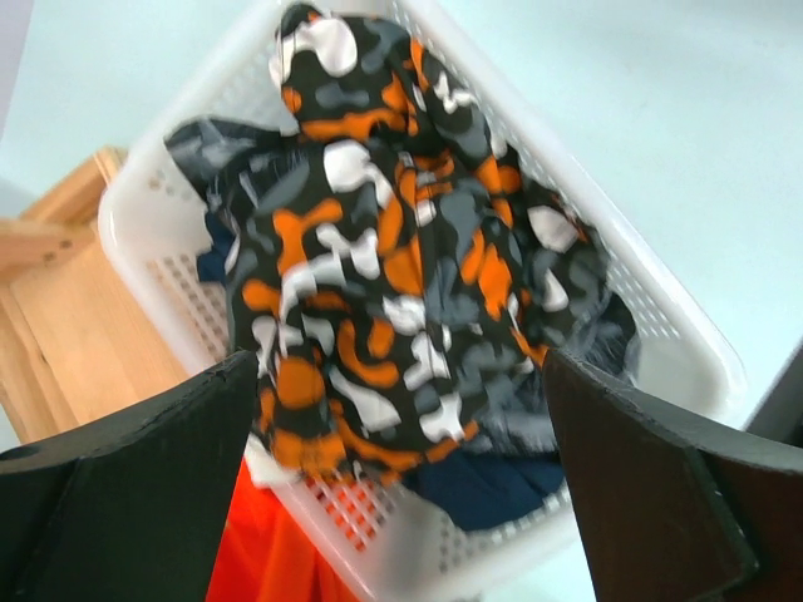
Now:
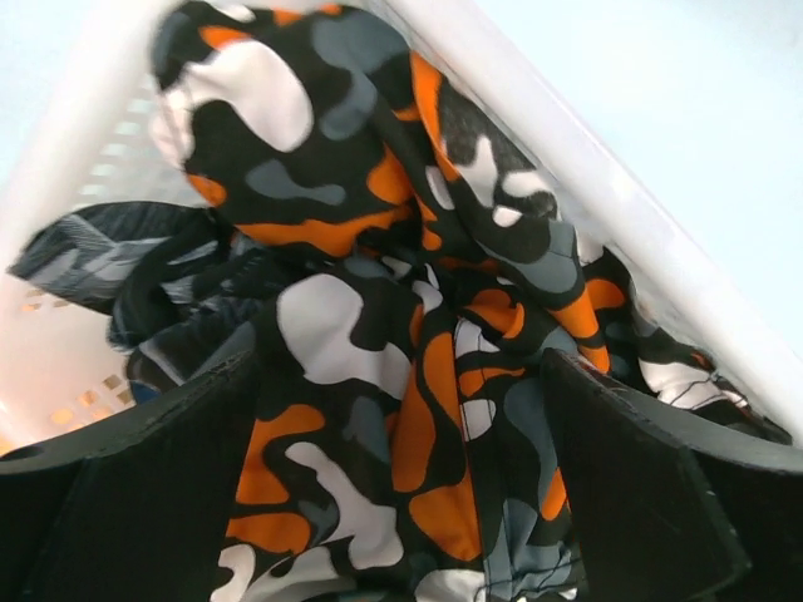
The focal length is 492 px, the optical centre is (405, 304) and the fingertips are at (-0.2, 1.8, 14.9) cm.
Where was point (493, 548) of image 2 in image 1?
[430, 285]
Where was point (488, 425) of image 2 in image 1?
[431, 219]
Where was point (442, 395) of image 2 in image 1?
[408, 199]
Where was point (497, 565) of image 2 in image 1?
[432, 296]
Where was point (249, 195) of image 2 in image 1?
[314, 102]
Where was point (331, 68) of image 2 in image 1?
[371, 34]
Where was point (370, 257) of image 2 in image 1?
[377, 141]
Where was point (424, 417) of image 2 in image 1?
[397, 212]
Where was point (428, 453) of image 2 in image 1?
[397, 232]
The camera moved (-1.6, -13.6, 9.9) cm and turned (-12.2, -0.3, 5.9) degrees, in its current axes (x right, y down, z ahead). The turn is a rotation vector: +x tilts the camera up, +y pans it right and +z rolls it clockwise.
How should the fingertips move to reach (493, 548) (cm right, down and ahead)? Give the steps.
Match in image 1: (430, 285)
Lens distortion: small
With the camera's turn undone = (430, 285) rotated by (12.2, 0.3, -5.9) degrees = (426, 175)
Disparity in y = 175 - 548 = -373 px
Pixels from centre = 175 - 304 = -129 px
Depth = (focal length * move down - pixels from centre * move ahead) / disparity = (492 * (-13.6) - (-129) * 9.9) / (-373) = (-6691.2 - (-1277.1)) / (-373) = -5414.1 / (-373) = 14.5 cm
Right of the camera = (x - centre x) * depth / focal length = (493 - 405) * 14.5 / 492 = 2.6 cm
Down from the camera = (y - centre y) * depth / focal length = (548 - 304) * 14.5 / 492 = 7.2 cm
Offset = (right, down, depth) - fingertips = (2.6, 7.2, 14.5) - (-0.2, 1.8, 14.9) = (2.8, 5.4, -0.4) cm
Between the fingers? no
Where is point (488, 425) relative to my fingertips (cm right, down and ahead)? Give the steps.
Match in image 1: (431, 219)
Lens distortion: small
With the camera's turn undone = (431, 219) rotated by (12.2, 0.3, -5.9) degrees = (420, 103)
Disparity in y = 103 - 425 = -322 px
Pixels from centre = 103 - 304 = -201 px
Depth = (focal length * move down - pixels from centre * move ahead) / disparity = (492 * (-13.6) - (-201) * 9.9) / (-322) = (-6691.2 - (-1989.9)) / (-322) = -4701.3 / (-322) = 14.6 cm
Right of the camera = (x - centre x) * depth / focal length = (488 - 405) * 14.6 / 492 = 2.5 cm
Down from the camera = (y - centre y) * depth / focal length = (425 - 304) * 14.6 / 492 = 3.6 cm
Offset = (right, down, depth) - fingertips = (2.5, 3.6, 14.6) - (-0.2, 1.8, 14.9) = (2.7, 1.8, -0.3) cm
Between the fingers? maybe
